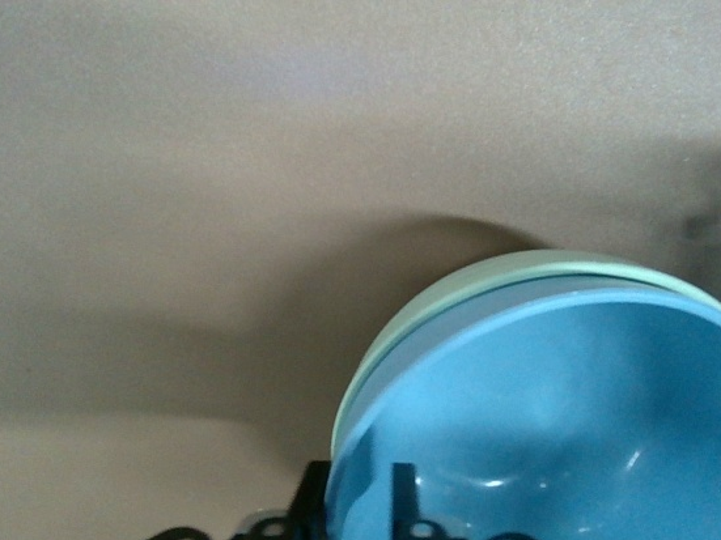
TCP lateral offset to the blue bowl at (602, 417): right: 0.09 meters
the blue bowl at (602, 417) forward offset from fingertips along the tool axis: 0.03 meters
